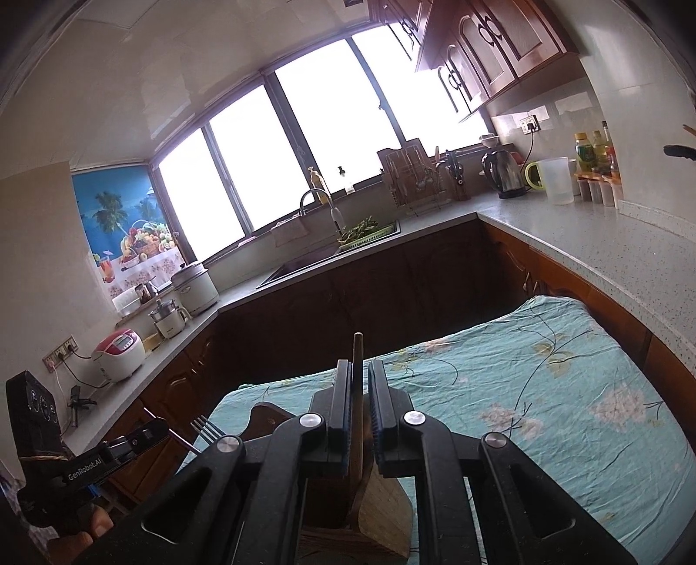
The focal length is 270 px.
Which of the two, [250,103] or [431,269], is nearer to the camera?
[431,269]

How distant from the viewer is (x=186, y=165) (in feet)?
5.795

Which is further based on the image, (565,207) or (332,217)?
(332,217)

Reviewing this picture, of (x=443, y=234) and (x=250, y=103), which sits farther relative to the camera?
(x=250, y=103)

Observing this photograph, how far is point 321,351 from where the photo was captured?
1407mm

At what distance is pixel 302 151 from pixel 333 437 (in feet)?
6.371

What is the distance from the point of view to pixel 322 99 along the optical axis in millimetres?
1493

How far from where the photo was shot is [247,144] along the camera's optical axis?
168.2 centimetres

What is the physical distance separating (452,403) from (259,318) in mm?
1216

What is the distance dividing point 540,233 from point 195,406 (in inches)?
58.32

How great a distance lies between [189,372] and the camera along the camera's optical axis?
3.510ft

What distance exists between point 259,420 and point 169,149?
101.12 inches

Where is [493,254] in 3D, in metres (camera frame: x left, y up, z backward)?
(-0.585, 0.183, -1.003)

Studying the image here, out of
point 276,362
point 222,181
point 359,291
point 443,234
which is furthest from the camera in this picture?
point 222,181

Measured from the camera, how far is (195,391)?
1064 millimetres

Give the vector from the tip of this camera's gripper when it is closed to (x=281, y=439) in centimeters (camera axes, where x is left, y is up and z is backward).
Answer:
(2.3, -0.6, 6.0)

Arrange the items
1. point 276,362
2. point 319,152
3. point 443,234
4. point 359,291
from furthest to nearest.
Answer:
1. point 319,152
2. point 276,362
3. point 359,291
4. point 443,234

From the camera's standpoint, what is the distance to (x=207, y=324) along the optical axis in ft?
4.226

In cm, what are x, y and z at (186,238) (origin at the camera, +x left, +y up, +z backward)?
(149.3, 53.2, -202.6)

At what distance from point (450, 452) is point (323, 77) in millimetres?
2111

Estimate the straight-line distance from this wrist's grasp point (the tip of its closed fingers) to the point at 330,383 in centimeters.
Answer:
37.1

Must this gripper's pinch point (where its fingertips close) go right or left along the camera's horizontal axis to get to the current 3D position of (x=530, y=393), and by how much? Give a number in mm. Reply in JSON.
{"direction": "right", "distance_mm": 224}

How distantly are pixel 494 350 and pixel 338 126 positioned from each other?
1767mm

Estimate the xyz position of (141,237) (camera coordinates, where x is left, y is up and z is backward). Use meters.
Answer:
(1.674, 0.473, -1.589)

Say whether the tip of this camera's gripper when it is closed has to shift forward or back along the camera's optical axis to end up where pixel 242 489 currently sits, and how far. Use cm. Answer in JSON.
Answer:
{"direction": "back", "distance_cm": 7.1}

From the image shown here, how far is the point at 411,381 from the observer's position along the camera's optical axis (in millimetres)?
395

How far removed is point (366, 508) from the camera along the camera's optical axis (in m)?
0.128
